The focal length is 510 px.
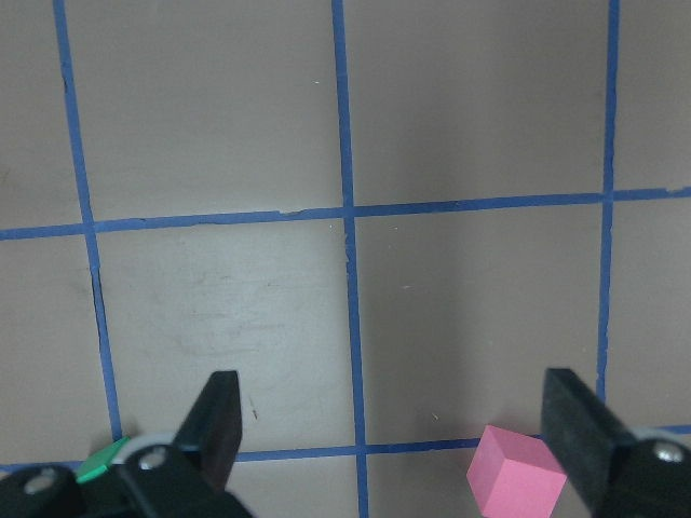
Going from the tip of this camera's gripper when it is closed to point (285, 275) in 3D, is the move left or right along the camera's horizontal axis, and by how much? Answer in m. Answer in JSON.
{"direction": "left", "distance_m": 0.076}

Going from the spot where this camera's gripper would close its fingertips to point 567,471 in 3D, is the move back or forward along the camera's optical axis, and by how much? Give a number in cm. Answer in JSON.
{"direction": "back", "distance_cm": 3.2}

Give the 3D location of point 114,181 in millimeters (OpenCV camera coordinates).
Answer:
(-215, -68, 454)

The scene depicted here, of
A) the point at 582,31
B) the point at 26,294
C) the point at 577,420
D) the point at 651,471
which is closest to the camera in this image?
the point at 651,471

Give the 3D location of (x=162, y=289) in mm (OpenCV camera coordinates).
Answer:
(-179, 30, 472)

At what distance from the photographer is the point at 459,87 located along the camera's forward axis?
44.6 cm

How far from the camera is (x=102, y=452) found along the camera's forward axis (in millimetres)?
492

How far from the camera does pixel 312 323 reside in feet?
1.574

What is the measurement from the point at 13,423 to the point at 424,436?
40.4 cm

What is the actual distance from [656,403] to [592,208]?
0.209 meters

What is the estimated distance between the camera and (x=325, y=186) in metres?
0.458

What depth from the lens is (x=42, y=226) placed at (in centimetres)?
46.0

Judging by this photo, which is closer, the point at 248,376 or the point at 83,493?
the point at 83,493

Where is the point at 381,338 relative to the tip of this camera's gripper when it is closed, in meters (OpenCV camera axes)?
(0.015, 0.039, 0.324)

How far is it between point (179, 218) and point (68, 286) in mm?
124

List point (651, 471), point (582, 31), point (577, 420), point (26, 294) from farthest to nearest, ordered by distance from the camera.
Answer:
point (26, 294) > point (582, 31) > point (577, 420) > point (651, 471)

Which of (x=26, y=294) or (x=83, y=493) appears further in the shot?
(x=26, y=294)

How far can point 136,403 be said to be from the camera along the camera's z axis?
1.609 ft

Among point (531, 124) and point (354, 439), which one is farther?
point (354, 439)

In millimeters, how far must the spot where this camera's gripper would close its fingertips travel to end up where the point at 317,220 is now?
316

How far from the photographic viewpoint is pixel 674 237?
473mm

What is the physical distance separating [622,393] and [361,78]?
394mm

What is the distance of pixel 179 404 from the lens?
19.33 inches

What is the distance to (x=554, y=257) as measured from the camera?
473 millimetres

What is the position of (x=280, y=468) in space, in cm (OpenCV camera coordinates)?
(-7.4, 21.2, 50.4)

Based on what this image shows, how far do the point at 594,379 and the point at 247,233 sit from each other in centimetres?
36.4

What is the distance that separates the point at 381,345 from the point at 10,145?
38.2cm
